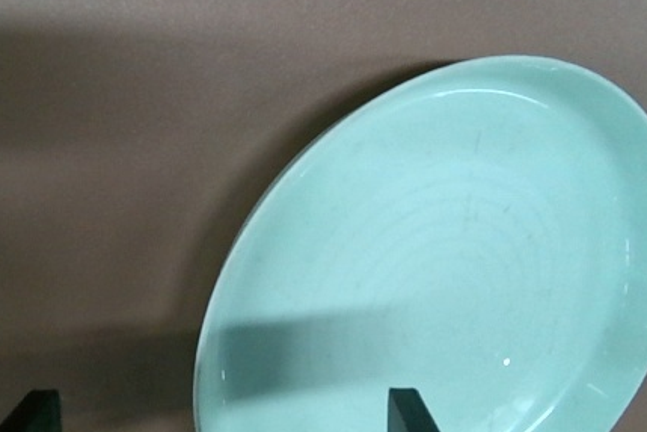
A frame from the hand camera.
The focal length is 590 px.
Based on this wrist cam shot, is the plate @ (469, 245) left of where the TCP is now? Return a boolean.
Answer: false
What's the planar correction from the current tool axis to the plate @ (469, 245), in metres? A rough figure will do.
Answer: right 0.08 m / up 0.04 m
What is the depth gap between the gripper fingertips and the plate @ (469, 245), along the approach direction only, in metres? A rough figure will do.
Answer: 0.03 m
